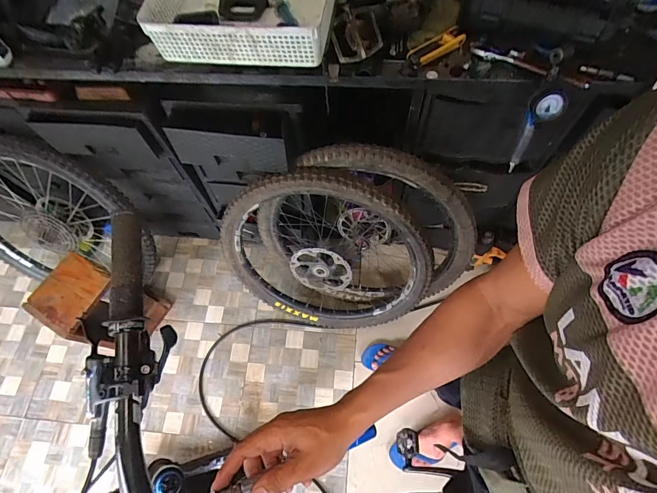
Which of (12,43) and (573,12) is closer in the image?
(573,12)

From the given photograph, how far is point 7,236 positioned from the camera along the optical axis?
1.585 m

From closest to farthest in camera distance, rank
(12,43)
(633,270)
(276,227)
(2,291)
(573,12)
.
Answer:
(633,270) → (573,12) → (12,43) → (276,227) → (2,291)

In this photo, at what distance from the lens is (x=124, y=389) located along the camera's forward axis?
0.355m

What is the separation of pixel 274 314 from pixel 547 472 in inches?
46.72

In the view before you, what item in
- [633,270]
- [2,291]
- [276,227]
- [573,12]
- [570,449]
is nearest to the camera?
[633,270]

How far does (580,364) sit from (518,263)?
12.2 centimetres

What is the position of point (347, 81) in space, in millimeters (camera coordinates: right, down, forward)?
(40, -342, 766)

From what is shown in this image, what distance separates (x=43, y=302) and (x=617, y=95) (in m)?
1.584

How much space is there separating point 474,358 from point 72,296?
3.835ft

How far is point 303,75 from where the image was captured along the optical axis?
2.511 feet

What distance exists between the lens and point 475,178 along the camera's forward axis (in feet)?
3.235

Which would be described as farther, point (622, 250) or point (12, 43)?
point (12, 43)

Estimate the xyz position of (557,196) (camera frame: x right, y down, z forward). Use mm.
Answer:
(196, -43, 317)

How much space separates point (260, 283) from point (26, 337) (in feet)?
3.233

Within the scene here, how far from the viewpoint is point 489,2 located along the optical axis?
30.31 inches

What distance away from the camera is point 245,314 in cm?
146.2

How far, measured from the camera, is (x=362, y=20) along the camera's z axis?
76.1cm

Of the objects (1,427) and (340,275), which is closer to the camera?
(340,275)

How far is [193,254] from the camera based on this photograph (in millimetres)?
1567

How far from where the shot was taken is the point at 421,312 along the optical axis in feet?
4.422

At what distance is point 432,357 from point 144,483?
1.066 feet

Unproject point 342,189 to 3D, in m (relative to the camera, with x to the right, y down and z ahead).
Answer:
(0.035, -0.148, 0.957)
